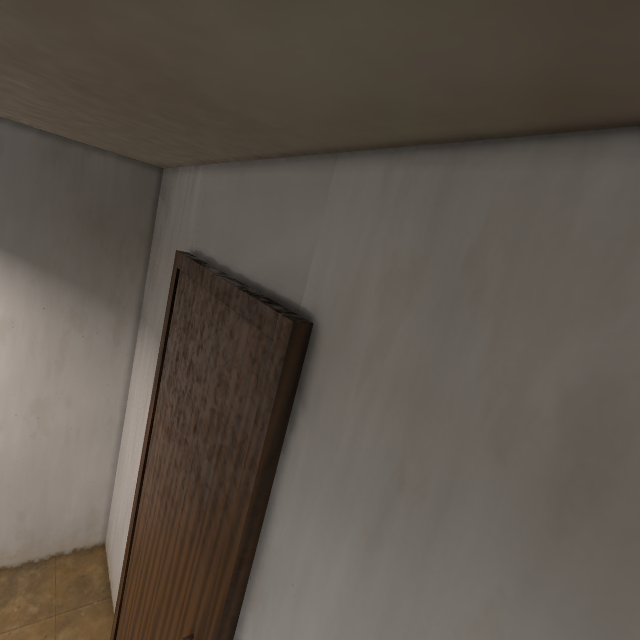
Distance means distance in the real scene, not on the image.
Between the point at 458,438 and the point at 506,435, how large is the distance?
0.064 metres

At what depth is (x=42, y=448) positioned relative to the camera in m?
2.008

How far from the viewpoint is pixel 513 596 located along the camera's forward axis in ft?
1.332

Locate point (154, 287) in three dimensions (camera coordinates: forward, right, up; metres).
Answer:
(1.872, -0.851, 0.167)

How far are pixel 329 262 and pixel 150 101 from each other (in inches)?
18.36

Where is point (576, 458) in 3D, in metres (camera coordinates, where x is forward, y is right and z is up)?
(0.370, 0.260, -0.140)

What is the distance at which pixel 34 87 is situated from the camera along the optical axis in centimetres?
84.0

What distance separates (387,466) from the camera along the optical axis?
1.848ft

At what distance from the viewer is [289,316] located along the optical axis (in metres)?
0.753

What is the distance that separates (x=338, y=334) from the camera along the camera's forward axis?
68.1cm

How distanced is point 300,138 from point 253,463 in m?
0.677

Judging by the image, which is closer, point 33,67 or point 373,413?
point 373,413

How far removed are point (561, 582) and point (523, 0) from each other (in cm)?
50.7

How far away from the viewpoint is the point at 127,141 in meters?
1.306

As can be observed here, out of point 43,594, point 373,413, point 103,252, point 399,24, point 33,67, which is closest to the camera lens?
point 399,24

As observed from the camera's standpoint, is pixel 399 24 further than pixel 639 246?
No

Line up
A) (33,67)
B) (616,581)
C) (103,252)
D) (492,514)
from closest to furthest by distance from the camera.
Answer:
(616,581), (492,514), (33,67), (103,252)

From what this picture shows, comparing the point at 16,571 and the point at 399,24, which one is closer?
the point at 399,24

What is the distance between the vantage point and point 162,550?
128.9cm

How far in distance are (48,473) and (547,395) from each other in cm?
256.9

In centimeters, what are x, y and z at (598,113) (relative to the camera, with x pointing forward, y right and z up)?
(34.8, 26.6, 19.7)

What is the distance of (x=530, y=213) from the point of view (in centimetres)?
42.4

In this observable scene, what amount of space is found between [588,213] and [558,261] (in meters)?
0.054
